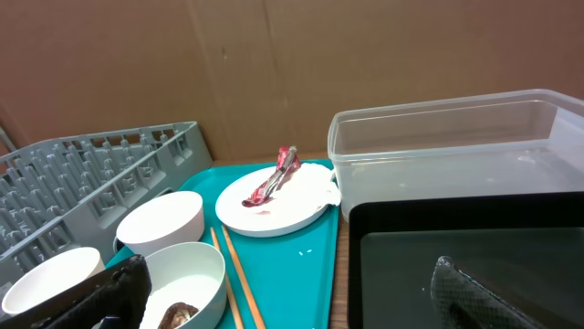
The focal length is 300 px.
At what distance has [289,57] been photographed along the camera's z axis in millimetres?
569

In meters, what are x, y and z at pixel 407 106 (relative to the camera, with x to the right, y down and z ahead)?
(0.192, -0.092, 0.481)

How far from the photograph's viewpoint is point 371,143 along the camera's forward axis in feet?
1.687

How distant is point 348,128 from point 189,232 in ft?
0.981

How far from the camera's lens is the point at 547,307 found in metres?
0.252

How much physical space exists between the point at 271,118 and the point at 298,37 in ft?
0.563

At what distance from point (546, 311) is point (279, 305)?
0.905ft

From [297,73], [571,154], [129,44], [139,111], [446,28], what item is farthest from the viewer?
[139,111]

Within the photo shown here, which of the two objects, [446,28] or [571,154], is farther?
[446,28]

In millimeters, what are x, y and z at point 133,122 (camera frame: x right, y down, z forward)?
(-381, -101, 720)

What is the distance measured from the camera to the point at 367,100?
0.578m

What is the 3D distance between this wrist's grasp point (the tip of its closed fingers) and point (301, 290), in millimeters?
244

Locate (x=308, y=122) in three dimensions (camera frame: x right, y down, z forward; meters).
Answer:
(0.041, -0.085, 0.626)

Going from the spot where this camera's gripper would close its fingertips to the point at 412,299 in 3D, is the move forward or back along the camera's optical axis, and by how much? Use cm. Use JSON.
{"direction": "forward", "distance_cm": 18.8}

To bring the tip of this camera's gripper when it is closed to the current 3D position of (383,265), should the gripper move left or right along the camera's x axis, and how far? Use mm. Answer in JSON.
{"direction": "right", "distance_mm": 104}

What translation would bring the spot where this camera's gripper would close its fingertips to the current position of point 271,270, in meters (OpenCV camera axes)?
(-0.021, 0.092, 0.255)

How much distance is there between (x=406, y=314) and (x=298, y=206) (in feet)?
0.717

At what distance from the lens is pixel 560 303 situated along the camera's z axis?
0.827 feet

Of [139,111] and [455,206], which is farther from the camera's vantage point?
[139,111]

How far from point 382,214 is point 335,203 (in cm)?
6.8

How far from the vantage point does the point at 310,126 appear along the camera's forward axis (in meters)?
0.629

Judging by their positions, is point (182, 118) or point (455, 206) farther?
point (182, 118)

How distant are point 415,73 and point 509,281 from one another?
0.376 metres

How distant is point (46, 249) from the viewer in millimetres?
337

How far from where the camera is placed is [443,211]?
348mm

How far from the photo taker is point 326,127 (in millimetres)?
622

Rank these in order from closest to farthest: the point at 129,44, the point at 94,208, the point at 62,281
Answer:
the point at 62,281
the point at 94,208
the point at 129,44
